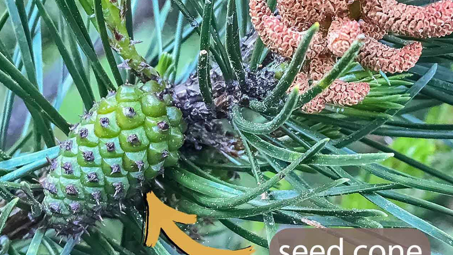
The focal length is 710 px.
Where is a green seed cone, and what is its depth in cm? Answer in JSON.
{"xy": [113, 156], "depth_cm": 12.7}
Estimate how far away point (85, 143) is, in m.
0.129
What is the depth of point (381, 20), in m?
0.109
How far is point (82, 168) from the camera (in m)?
0.129
